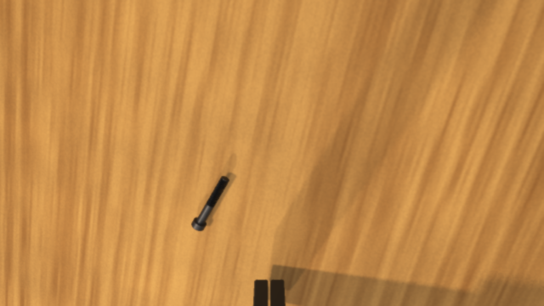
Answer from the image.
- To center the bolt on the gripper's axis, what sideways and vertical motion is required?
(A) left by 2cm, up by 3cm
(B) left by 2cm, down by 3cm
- (A)
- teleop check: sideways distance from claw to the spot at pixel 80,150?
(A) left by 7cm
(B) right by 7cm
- (A)
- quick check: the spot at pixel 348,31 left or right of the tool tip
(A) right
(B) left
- (A)
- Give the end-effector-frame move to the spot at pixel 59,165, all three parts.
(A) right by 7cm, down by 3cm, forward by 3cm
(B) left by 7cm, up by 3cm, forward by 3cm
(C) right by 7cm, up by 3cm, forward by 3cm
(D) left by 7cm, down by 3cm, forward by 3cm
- (B)
